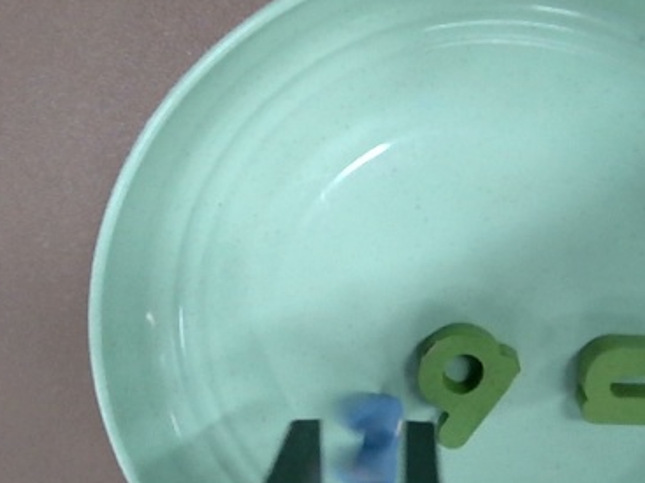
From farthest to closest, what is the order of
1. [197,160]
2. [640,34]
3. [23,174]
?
[23,174] > [197,160] > [640,34]

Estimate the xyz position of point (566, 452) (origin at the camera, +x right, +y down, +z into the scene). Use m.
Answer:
(0.070, 0.060, 0.188)

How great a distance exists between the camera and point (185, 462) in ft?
0.650

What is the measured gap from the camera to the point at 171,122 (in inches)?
6.36

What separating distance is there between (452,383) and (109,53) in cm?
12.7

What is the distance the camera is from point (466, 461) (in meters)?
0.194

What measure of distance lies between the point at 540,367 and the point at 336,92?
0.093 m

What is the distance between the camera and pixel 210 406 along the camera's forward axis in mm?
200

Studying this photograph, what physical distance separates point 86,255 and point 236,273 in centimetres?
4.5

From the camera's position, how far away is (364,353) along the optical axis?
0.628 feet

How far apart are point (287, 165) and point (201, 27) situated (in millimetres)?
42

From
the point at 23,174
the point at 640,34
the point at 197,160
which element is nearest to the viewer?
the point at 640,34

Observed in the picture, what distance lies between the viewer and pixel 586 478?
0.189 metres

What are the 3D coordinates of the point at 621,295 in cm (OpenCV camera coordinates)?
(8.0, 1.5, 17.4)

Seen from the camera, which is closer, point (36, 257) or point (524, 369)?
point (524, 369)

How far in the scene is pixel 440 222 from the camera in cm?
17.8

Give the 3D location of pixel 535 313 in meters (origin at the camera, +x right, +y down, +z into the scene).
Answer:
(0.058, 0.020, 0.180)

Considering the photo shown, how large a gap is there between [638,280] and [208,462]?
0.131m

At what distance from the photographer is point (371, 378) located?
0.193 meters

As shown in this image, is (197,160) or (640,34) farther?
(197,160)

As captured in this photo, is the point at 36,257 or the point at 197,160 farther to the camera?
the point at 36,257

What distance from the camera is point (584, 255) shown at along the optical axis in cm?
17.3

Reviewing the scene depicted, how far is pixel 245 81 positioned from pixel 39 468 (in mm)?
143
